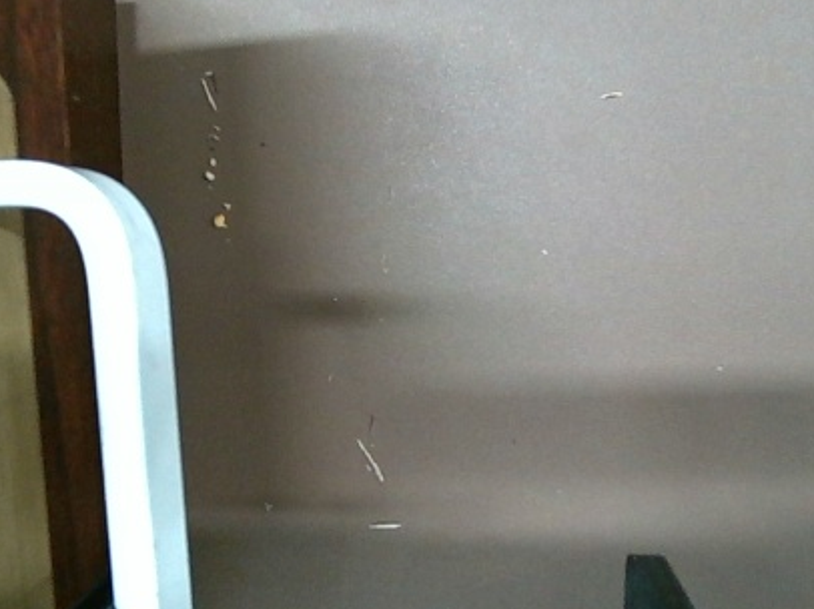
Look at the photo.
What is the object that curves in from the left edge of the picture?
It is a smooth, white, bent bar with a rounded corner.

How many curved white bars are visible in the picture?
There is one curved white bar visible.

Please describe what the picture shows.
The picture shows a plain grey-brown surface scattered with small pale crumbs and slivers, with a curved white bar and dark reddish-brown wood at the left and a dark object at the bottom edge.

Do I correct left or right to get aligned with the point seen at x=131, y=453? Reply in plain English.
With respect to the fingers, the point seen at x=131, y=453 is located on the left.

